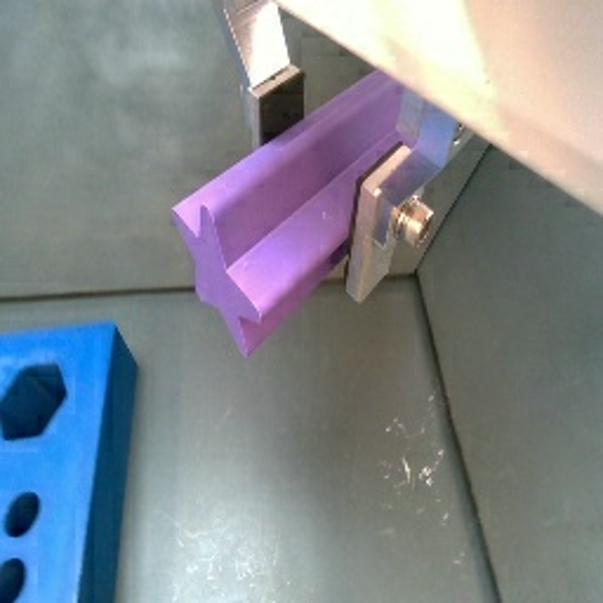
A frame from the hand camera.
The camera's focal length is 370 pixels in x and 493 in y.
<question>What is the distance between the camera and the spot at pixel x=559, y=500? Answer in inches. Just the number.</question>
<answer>8.7</answer>
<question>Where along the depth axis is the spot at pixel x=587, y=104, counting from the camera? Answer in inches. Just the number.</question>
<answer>2.1</answer>
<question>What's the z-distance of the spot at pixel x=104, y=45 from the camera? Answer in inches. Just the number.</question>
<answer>11.5</answer>
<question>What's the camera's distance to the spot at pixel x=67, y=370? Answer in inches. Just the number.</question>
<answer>9.7</answer>
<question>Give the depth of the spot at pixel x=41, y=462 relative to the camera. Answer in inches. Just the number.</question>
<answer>8.7</answer>
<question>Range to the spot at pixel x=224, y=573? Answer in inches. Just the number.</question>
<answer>9.5</answer>
